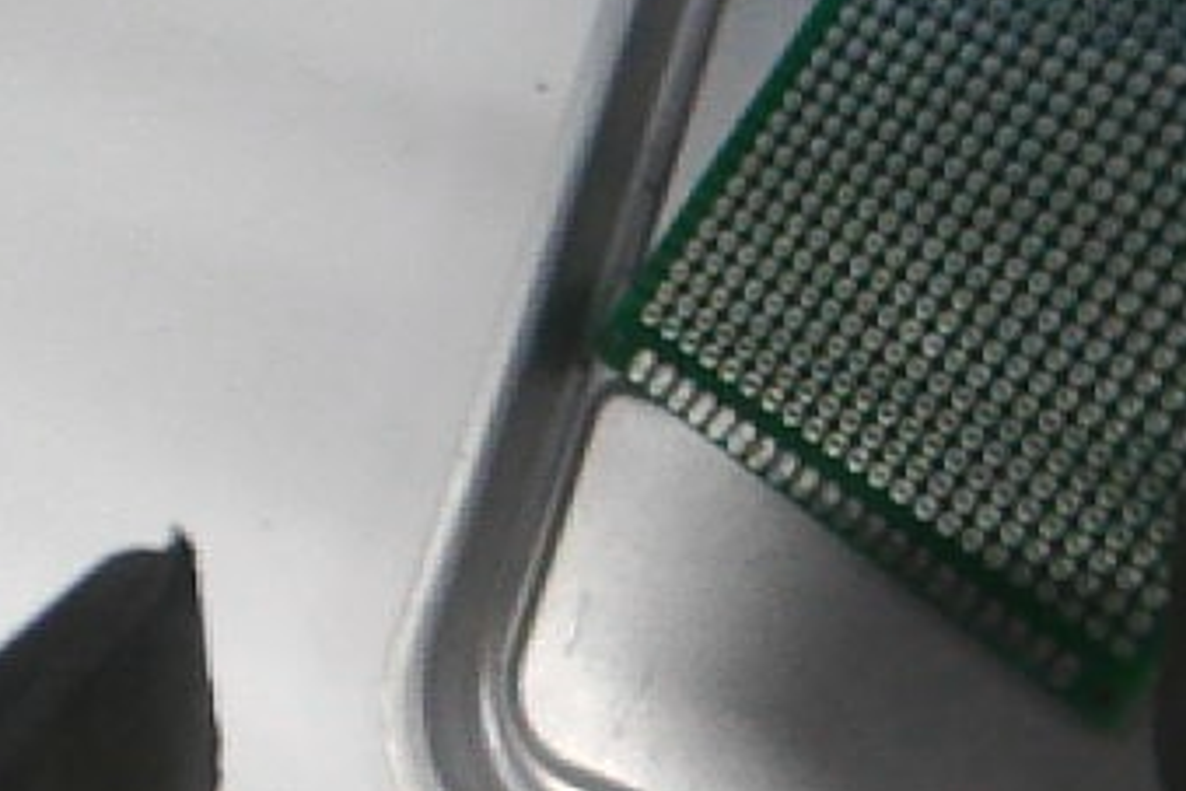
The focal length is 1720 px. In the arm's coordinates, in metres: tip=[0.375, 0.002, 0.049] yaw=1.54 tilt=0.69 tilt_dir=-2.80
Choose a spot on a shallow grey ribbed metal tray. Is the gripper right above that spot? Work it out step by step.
Shallow grey ribbed metal tray: at (687, 733)
Going straight down, the gripper lands at: (840, 658)
Error right in the image: about -0.016 m
Error up in the image: about -0.006 m
Image right, in the arm's axes = (cos(yaw), sin(yaw)) = (cos(1.54), sin(1.54)) = (0.031, 1.000)
Image up, in the arm's axes = (-sin(yaw), cos(yaw)) = (-1.000, 0.031)
Move = error right * image right + error up * image up = -0.016 * (0.031, 1.000) + (-0.006) * (-1.000, 0.031) = (0.006, -0.016) m
Target = tip + move = (0.375, 0.002) + (0.006, -0.016) = (0.381, -0.014) m
Distance to move = sqrt(0.006^2 + (-0.016)^2) = 0.017 m
Lined up (within 0.02 m)? 0.017 < 0.02, so yes
